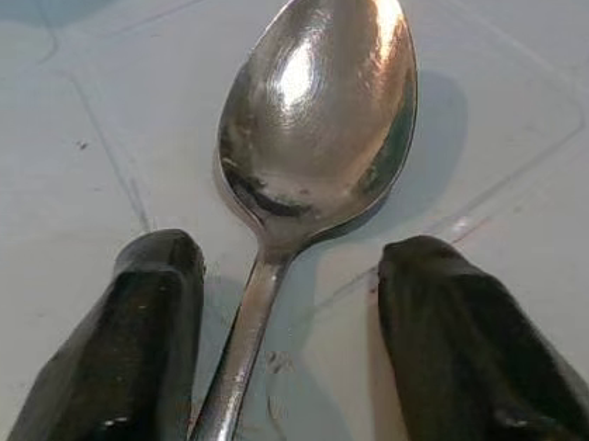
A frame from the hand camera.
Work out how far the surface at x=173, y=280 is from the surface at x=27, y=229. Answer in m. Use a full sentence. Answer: The surface at x=27, y=229 lies at a distance from the surface at x=173, y=280 of about 0.053 m.
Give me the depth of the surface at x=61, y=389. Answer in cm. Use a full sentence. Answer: From the lens, the surface at x=61, y=389 is about 6.2 cm away.
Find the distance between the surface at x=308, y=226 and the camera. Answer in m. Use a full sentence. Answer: Measured from the camera, the surface at x=308, y=226 is 0.117 m away.
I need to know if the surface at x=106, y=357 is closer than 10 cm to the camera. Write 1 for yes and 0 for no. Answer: 1
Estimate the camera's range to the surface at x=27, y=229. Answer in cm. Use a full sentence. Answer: Along the camera's viewing axis, the surface at x=27, y=229 is 11.7 cm out.
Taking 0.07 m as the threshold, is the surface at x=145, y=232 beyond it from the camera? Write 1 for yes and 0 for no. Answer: 1
